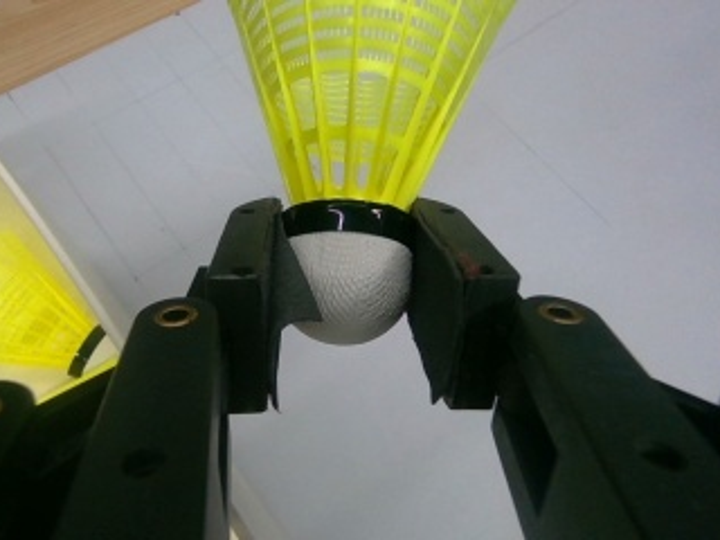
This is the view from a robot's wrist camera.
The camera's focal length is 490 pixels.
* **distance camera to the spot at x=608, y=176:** 32 cm
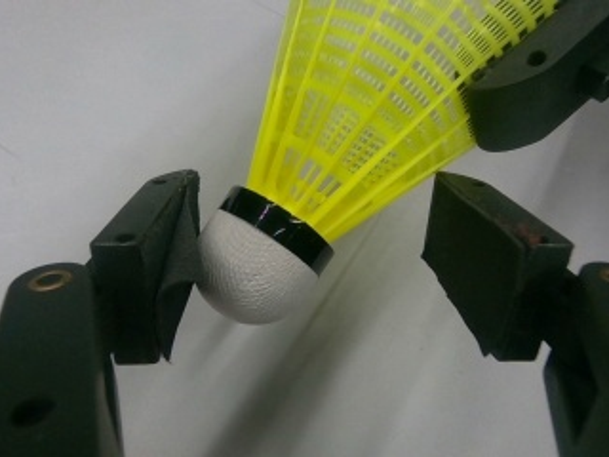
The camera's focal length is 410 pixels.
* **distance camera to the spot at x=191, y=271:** 8 cm
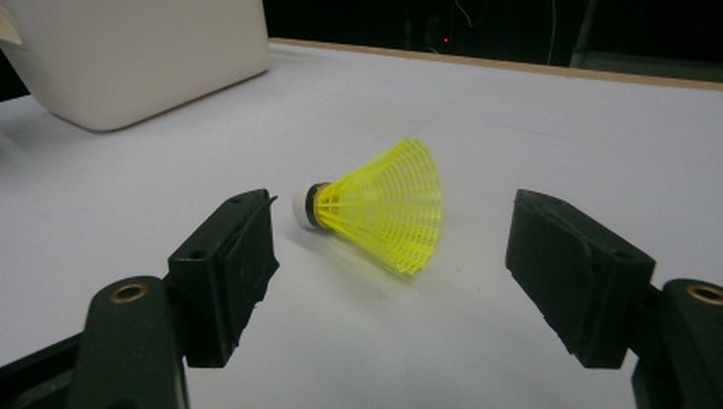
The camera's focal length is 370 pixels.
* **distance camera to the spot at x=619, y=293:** 7 cm
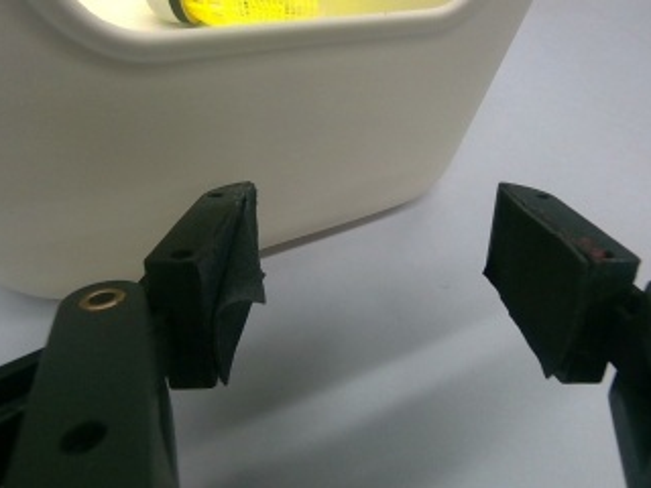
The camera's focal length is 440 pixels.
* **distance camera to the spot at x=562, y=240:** 8 cm
